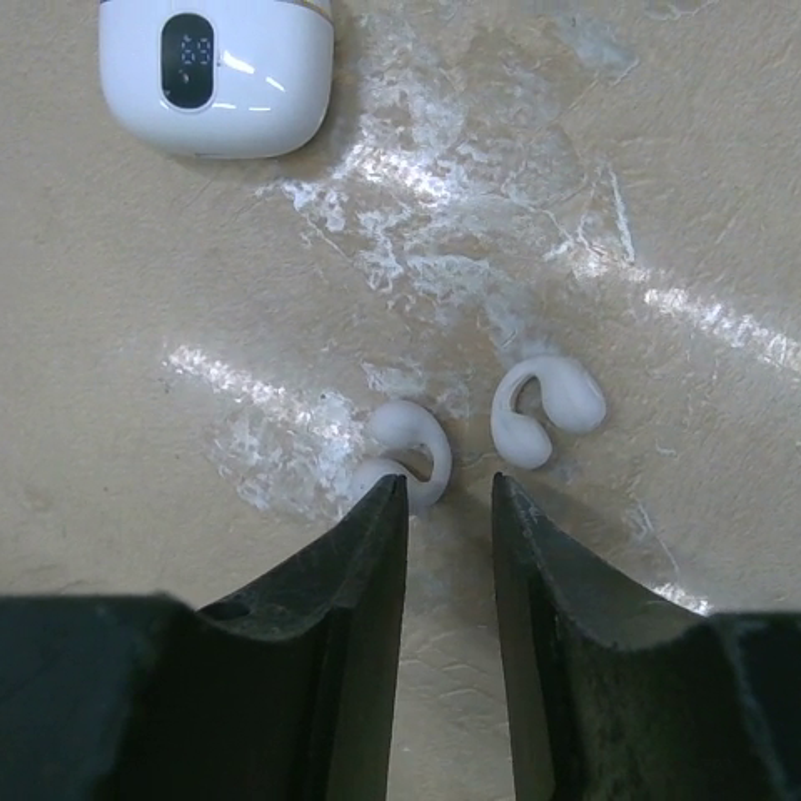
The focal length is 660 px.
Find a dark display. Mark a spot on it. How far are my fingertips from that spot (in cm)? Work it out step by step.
Where the fingertips would meet: pixel (447, 489), depth ≈ 14.9 cm
Dark display: pixel (187, 64), depth ≈ 13.9 cm
Ahead = object depth − fingertip depth = 13.9 − 14.9 = -1.0 cm
Right of the fingertips ≈ -5.6 cm
Down from the fingertips ≈ -9.2 cm
Distance = √(ahead² + right² + down²) = √((-1.0)² + (-5.6)² + (-9.2)²) = 10.8 cm
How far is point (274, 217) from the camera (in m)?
0.17
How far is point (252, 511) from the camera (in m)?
0.17
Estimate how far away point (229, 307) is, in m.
0.17
